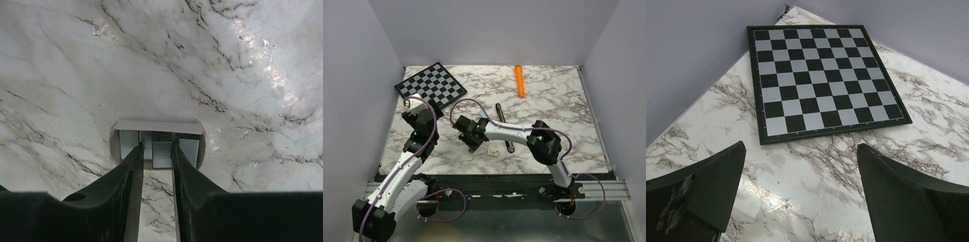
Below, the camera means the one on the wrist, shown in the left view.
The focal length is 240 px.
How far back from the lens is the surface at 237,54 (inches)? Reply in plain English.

Relative to the camera, the surface at 237,54 sits at a depth of 5.2 in.

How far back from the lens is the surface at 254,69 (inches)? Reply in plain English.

Relative to the camera, the surface at 254,69 sits at a depth of 5.3 in.

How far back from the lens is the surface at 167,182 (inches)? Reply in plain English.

Relative to the camera, the surface at 167,182 sits at a depth of 7.1 in.

